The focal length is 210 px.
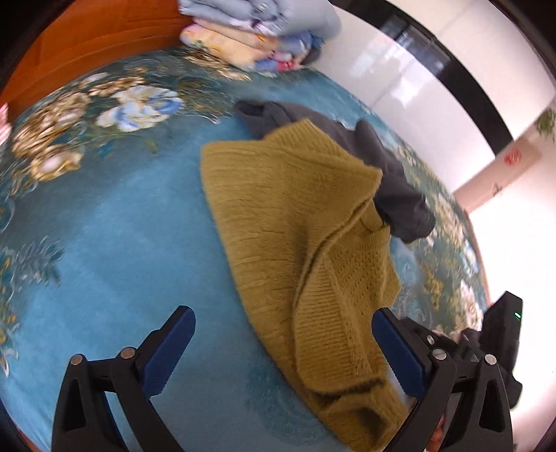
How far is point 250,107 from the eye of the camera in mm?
382

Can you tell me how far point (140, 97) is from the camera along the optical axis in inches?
12.44

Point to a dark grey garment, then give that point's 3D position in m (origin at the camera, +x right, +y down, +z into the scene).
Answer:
(392, 181), at (0.180, -0.101, 0.298)

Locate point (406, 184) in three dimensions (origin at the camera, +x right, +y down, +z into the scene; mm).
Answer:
(210, -100, 301)

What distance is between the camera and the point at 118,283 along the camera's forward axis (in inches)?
7.22

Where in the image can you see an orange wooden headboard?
(87, 45)

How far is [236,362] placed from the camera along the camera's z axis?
204mm

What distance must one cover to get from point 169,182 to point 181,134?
0.123 meters

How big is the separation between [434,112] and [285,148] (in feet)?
5.154

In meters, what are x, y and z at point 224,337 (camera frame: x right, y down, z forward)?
(-0.061, 0.100, 0.213)

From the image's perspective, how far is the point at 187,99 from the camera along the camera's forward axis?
373 millimetres

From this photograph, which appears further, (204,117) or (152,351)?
(204,117)

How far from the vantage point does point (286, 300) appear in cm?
22.9

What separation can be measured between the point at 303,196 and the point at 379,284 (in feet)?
0.618

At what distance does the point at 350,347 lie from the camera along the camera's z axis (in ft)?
0.703

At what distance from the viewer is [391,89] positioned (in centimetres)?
105.7

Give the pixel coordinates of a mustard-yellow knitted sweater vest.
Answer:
[295, 222]

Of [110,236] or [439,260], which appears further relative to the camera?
[439,260]

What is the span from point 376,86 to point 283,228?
4.989ft

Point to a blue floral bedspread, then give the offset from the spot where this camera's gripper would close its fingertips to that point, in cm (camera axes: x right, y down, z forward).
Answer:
(104, 226), offset (-21.7, -5.7, 6.8)

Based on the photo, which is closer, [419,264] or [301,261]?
[301,261]
